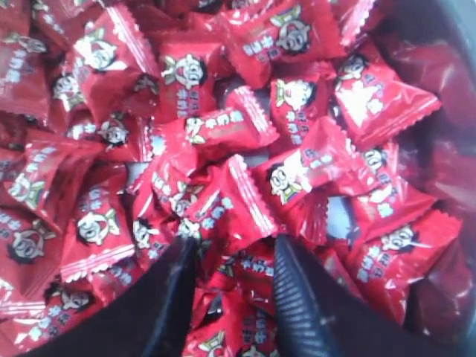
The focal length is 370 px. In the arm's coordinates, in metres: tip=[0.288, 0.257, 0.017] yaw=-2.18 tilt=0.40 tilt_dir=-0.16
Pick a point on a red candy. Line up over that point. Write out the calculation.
Red candy: at (385, 264)
Spot straight below the gripper: (237, 256)
Error right in the image ≈ 0.050 m
Error up in the image ≈ -0.002 m
Image right, in the arm's axes = (cos(yaw), sin(yaw)) = (cos(-2.18), sin(-2.18)) = (-0.572, -0.820)
Image up, in the arm's axes = (-sin(yaw), cos(yaw)) = (0.820, -0.572)
Move = error right × image right + error up × image up = 0.050 × (-0.572, -0.820) + (-0.002) × (0.820, -0.572) = (-0.030, -0.040) m
New position = tip + move = (0.288, 0.257) + (-0.030, -0.040) = (0.258, 0.217) m
Length of the move = √((-0.030)² + (-0.040)²) = 0.050 m
Lined up before moving (within 0.02 m)? 0.050 ≥ 0.02, so no
